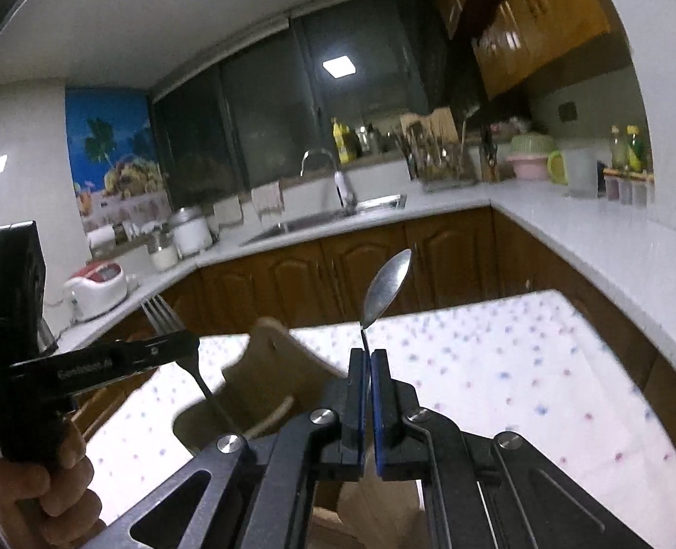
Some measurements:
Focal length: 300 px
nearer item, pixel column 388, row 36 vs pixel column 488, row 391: Pixel column 488, row 391.
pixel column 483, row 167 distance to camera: 1.32 m.
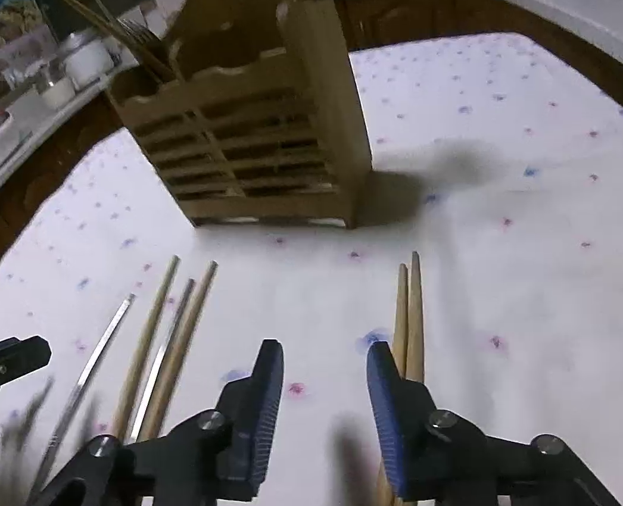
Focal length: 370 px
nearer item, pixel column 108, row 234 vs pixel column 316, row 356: Pixel column 316, row 356.
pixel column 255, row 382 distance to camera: 0.10 m.
